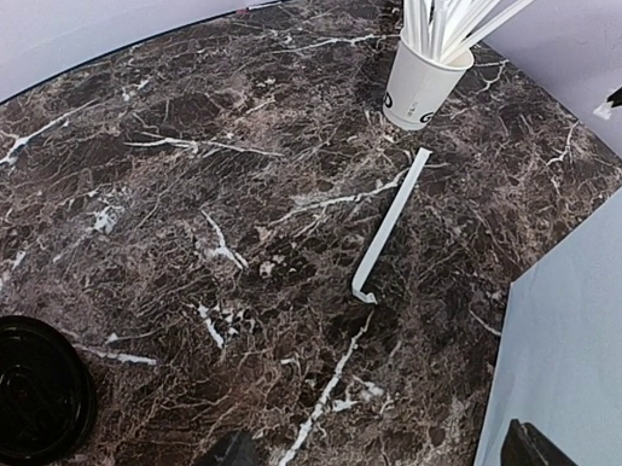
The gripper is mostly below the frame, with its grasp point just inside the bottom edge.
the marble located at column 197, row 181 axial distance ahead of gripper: 30 centimetres.
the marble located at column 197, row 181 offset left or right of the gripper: Left 17 centimetres.
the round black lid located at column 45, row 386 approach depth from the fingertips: 6 centimetres.
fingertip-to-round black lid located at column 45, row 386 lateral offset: Left 20 centimetres.
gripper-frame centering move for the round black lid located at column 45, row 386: Left 20 centimetres, then down 7 centimetres.
